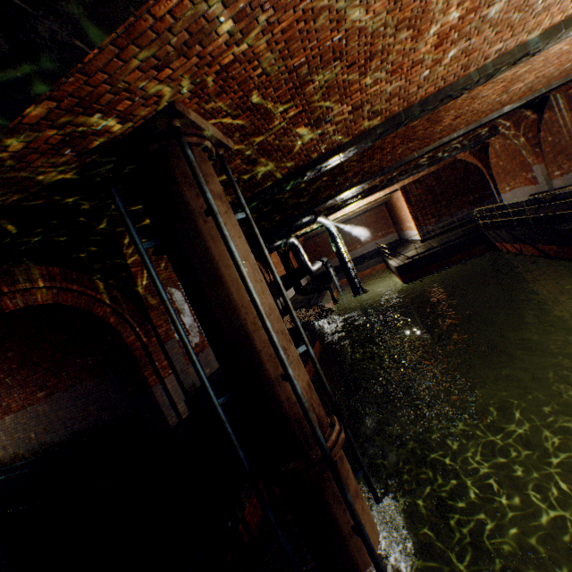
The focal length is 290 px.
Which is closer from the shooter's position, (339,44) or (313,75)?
(339,44)

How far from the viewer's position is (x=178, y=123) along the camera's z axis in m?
3.07

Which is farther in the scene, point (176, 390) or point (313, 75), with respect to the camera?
point (176, 390)

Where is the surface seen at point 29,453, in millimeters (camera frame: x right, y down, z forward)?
(-8304, 5415, 9242)

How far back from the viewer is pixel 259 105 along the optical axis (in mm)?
3695

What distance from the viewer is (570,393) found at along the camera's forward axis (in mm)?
9609

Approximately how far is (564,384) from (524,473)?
4047mm

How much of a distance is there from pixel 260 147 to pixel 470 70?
3.74 m

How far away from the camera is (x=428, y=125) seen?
26.8 ft

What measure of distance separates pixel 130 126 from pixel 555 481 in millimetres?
12017

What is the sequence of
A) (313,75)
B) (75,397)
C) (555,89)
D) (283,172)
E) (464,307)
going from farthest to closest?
1. (464,307)
2. (555,89)
3. (75,397)
4. (283,172)
5. (313,75)

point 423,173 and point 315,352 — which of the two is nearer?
point 315,352

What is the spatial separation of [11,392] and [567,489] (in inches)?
624

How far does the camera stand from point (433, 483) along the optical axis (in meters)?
8.82

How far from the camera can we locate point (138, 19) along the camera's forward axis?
175 cm

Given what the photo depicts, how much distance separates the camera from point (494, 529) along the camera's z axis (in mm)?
7070

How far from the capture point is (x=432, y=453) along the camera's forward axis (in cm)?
988

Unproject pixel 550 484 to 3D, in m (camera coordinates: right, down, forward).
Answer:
(6.98, 5.26, 7.56)

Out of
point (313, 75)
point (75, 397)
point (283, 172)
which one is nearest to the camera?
point (313, 75)

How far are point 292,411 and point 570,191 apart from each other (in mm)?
15535

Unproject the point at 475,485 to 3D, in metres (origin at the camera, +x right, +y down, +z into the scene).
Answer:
(5.55, 5.84, 8.36)

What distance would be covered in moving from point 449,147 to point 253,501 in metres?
15.1

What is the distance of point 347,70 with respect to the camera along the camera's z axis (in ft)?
12.3
